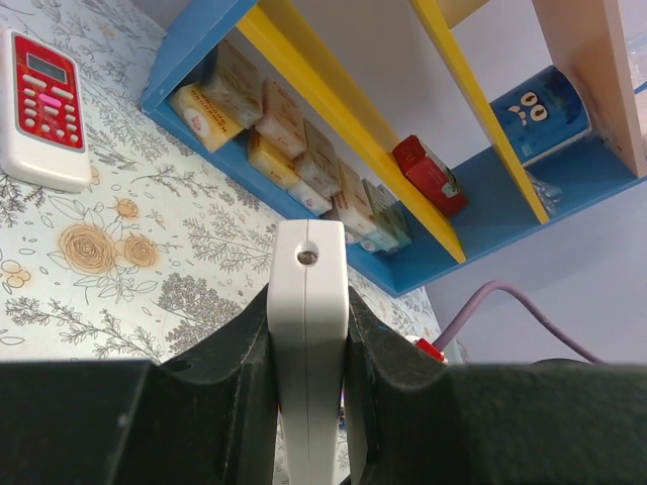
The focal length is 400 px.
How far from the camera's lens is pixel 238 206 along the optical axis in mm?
453

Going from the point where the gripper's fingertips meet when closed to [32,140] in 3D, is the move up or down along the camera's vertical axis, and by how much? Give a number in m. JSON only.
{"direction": "up", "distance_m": 0.089}

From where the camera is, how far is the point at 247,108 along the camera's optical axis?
445mm

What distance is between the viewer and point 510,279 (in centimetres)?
83.6

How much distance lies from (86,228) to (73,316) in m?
0.069

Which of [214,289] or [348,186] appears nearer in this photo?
[214,289]

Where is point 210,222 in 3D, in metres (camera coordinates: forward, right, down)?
(0.400, -0.106, -0.024)

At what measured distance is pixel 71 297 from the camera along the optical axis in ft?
0.823

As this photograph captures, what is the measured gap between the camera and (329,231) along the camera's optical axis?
0.356 ft

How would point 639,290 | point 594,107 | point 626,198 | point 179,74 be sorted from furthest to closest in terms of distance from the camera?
point 626,198, point 639,290, point 594,107, point 179,74

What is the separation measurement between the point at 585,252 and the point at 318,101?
0.656 metres

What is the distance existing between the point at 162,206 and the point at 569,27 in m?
0.510

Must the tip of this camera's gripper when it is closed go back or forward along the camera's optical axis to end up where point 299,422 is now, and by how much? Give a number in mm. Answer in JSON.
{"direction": "back", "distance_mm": 27}

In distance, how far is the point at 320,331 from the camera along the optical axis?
95 millimetres

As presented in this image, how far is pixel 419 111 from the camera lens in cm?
78.5

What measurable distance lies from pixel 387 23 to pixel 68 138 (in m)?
0.545

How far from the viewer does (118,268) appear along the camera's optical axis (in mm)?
289

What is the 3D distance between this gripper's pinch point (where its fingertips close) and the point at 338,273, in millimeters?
53

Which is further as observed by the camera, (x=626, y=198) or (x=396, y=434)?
(x=626, y=198)

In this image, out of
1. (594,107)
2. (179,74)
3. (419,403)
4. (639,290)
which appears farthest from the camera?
(639,290)

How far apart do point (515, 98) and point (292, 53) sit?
1.094 feet

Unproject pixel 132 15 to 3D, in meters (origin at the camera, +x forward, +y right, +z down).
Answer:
(0.467, -0.218, -0.275)

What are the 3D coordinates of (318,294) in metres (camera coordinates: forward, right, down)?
(0.093, 0.001, 0.011)

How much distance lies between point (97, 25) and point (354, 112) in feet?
0.967

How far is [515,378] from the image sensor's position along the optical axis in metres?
0.033

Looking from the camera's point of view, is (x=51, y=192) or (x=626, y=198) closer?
(x=51, y=192)

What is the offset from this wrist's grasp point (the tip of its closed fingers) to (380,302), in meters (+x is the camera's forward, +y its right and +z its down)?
(0.504, 0.108, 0.075)
